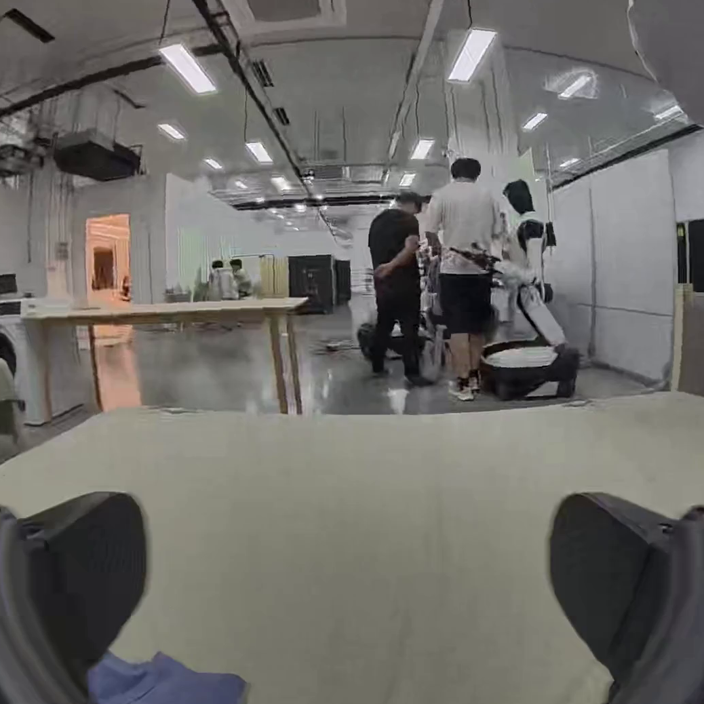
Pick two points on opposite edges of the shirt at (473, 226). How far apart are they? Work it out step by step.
Actual span ≈ 54.7 cm
Edge pixels: (425, 225), (500, 227)
Apparent span = √((500 − 425)² + (227 − 225)²) = 75 px
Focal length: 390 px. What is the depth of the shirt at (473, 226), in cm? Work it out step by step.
Distance = focal length × actual span / apparent span = 390 × 54.7 / 75 = 284.4 cm
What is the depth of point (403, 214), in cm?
292.4
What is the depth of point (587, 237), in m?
3.12
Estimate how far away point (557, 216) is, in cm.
362.3
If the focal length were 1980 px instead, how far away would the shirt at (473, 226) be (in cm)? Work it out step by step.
Distance = focal length × actual span / apparent span = 1980 × 54.7 / 75 = 1444.1 cm
